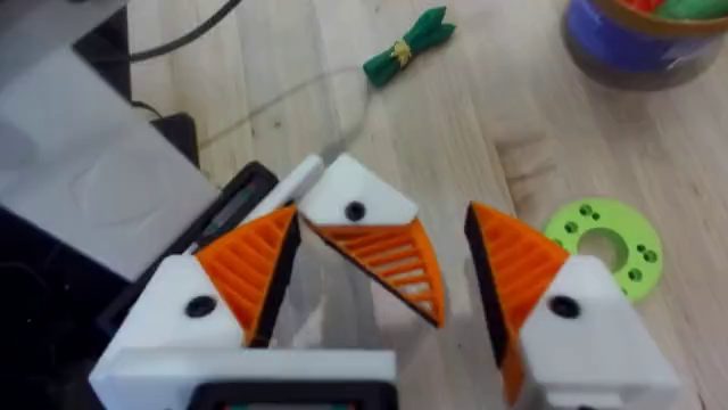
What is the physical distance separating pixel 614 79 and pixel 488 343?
266mm

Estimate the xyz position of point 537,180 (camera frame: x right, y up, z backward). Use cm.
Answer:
(15.0, 1.6, -37.0)

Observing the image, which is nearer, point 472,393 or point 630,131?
point 472,393

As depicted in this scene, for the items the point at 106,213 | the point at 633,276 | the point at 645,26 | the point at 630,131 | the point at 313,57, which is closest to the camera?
the point at 106,213

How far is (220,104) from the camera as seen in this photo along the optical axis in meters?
0.437

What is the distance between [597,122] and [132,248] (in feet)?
1.236

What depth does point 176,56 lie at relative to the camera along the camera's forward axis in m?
0.461

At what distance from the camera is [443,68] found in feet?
1.343

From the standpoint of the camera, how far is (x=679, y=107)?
0.369 metres

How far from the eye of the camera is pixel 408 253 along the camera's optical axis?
0.203 m

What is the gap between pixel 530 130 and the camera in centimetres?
38.2

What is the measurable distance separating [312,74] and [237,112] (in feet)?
0.286

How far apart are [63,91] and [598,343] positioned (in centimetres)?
18.3

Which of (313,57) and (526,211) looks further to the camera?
(313,57)

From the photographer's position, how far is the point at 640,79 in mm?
379

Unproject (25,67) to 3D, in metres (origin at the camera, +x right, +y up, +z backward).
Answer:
(-0.114, 0.044, -0.138)

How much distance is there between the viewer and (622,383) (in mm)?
87

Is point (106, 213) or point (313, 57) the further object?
point (313, 57)

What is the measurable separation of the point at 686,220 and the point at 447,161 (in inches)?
7.96

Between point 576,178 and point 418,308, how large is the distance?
0.237 m

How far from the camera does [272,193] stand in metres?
0.196

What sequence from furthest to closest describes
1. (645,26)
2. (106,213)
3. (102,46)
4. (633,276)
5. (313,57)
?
(102,46) → (313,57) → (633,276) → (645,26) → (106,213)

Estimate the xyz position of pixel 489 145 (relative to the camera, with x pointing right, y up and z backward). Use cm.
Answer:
(11.1, 4.9, -38.4)
